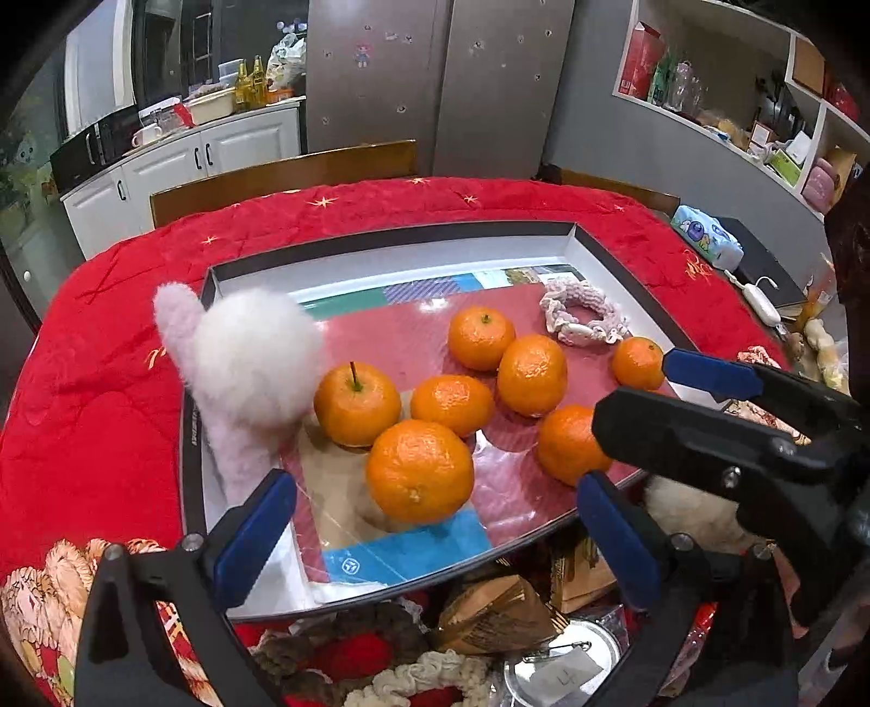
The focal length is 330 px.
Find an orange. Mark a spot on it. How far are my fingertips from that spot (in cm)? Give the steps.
Where the fingertips would meet: pixel (435, 459), depth ≈ 13.1 cm
Orange: pixel (419, 471), depth ≈ 11.8 cm
Ahead = object depth − fingertip depth = 11.8 − 13.1 = -1.3 cm
Right of the fingertips ≈ -0.6 cm
Down from the fingertips ≈ 0.1 cm
Total distance = √(ahead² + right² + down²) = √((-1.3)² + (-0.6)² + 0.1²) = 1.4 cm
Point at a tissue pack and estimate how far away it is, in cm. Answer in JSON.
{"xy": [704, 237], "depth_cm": 41.0}
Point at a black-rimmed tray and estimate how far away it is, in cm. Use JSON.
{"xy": [381, 245], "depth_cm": 22.5}
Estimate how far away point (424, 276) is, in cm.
23.9
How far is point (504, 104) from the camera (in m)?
0.872
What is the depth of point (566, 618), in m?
0.107
